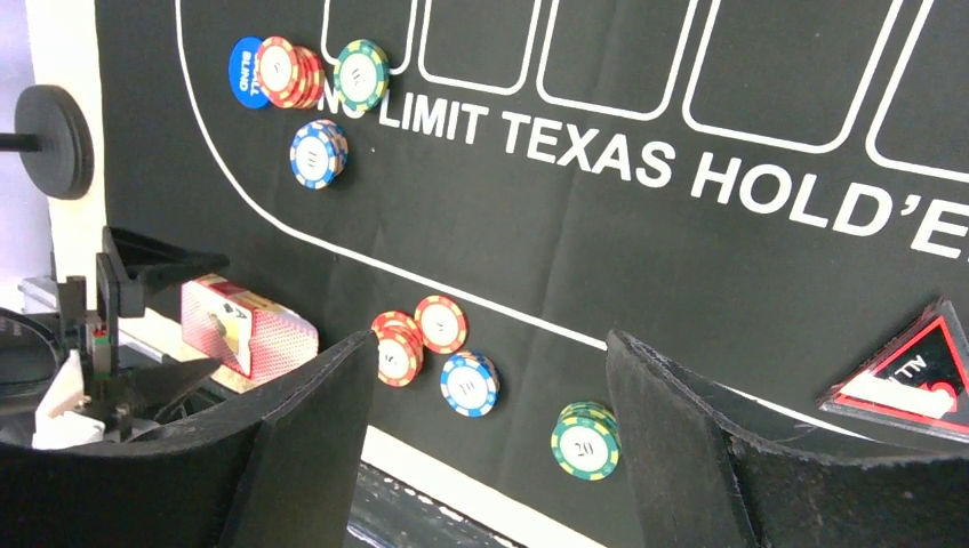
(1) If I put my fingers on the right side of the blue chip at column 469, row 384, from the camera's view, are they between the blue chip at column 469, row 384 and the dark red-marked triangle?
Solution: Yes
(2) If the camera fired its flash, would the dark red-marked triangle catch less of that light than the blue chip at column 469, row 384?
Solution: No
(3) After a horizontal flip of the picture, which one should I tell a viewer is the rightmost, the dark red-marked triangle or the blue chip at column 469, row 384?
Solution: The blue chip
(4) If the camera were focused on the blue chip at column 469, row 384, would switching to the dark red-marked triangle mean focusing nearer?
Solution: Yes
